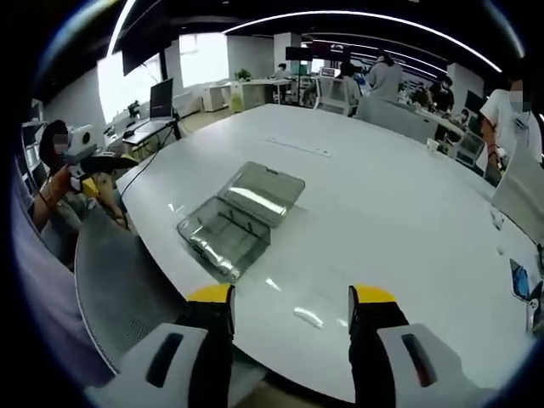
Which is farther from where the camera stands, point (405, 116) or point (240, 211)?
point (405, 116)

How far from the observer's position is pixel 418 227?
1.172ft

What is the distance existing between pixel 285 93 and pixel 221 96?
1703 mm

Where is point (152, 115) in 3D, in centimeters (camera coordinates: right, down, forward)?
(-83.6, -57.8, 77.9)

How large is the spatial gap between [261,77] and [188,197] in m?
6.338

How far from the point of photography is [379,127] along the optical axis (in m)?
0.909

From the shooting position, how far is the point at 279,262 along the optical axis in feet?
1.020

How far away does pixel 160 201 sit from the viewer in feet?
1.407

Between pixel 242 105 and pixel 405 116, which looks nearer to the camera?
pixel 405 116

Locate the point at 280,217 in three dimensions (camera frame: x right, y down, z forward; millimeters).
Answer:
(-9, 19, 331)

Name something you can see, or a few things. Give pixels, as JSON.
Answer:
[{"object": "clear box", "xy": [240, 217]}]

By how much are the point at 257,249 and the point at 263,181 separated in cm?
16.1

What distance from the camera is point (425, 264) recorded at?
28.2cm

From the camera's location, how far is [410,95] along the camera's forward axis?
201.0cm

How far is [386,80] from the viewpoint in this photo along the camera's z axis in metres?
1.543

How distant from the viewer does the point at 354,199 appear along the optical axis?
0.431 meters

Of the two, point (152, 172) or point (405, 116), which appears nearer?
point (152, 172)

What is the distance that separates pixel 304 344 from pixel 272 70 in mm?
7064
